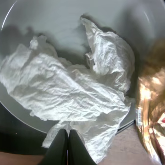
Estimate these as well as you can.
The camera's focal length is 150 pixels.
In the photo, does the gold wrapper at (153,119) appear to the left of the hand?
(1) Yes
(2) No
2

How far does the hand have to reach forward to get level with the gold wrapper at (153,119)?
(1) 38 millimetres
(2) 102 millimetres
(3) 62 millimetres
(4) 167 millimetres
3

